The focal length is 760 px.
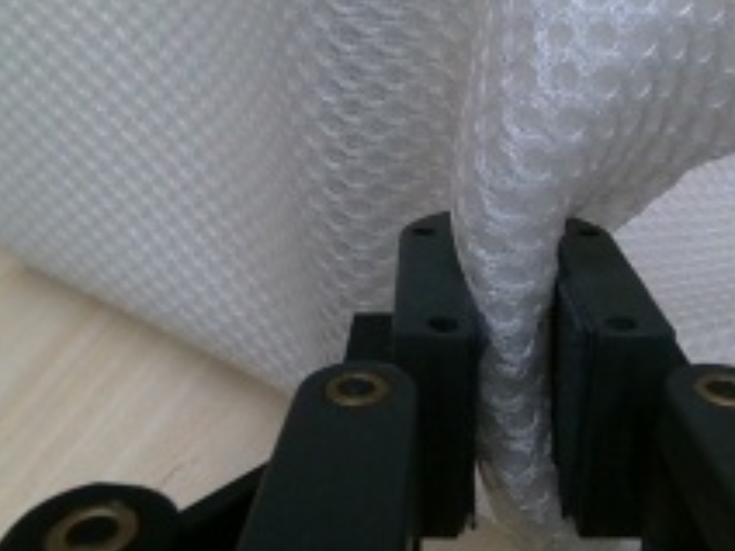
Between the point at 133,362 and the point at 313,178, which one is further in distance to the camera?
the point at 133,362

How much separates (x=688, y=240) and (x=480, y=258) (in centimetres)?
11.5

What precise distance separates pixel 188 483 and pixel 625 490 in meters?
0.119

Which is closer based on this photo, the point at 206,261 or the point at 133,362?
the point at 206,261

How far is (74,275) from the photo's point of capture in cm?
18.4

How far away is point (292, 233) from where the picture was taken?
0.135 meters

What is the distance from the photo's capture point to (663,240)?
0.595 ft

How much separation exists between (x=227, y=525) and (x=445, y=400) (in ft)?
0.083

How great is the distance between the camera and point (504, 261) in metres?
0.088

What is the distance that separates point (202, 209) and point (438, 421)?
87 millimetres

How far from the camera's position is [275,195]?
0.133 m

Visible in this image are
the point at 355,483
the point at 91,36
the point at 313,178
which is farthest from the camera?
the point at 91,36

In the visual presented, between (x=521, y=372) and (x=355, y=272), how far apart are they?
0.153 ft

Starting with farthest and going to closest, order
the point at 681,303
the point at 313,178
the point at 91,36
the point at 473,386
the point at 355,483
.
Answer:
the point at 681,303 → the point at 91,36 → the point at 313,178 → the point at 473,386 → the point at 355,483

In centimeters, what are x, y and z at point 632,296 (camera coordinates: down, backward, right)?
(0.2, -8.3, 3.0)

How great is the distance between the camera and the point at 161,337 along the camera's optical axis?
19.2cm

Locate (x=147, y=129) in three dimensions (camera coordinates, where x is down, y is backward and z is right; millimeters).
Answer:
(-28, -151, -42)

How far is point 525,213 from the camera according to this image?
0.087 meters

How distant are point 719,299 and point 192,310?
12.3 centimetres

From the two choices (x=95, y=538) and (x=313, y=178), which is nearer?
(x=95, y=538)

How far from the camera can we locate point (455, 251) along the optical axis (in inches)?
3.71

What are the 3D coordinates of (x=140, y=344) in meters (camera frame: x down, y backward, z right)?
(0.017, -0.191, -0.055)

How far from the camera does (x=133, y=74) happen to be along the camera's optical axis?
14.4 cm
